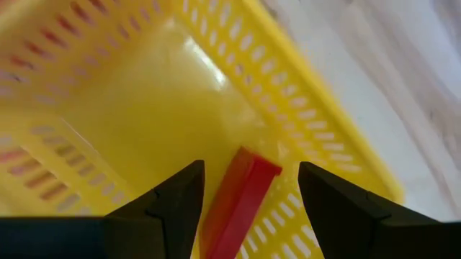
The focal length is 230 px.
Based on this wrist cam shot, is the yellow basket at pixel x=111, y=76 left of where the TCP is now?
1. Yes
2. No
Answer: 1
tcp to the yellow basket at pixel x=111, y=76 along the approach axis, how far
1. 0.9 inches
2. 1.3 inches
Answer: 2
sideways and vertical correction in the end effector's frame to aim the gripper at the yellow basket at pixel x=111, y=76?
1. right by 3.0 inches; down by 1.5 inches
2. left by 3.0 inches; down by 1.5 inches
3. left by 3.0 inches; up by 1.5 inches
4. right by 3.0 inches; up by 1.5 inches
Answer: 3
